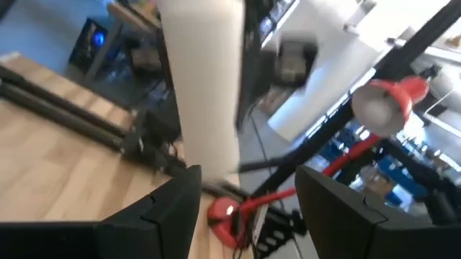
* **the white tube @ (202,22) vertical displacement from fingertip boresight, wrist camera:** Up: 6.8 cm
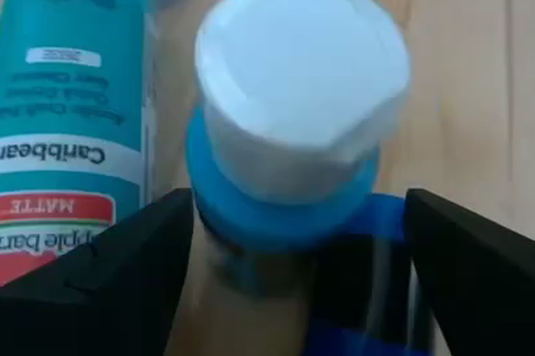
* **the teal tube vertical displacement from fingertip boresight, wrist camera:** Up: 1.7 cm
